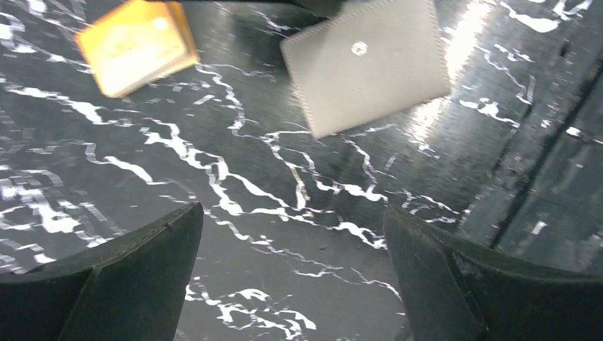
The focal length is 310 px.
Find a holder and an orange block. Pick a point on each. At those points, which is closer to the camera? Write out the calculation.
Holder: pixel (366, 64), depth ≈ 22.0 cm
Orange block: pixel (139, 46), depth ≈ 25.1 cm
Comparison: 22.0 < 25.1
Closer to the camera: holder
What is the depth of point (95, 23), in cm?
26.7
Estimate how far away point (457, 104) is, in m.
0.232
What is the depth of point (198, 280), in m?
0.303
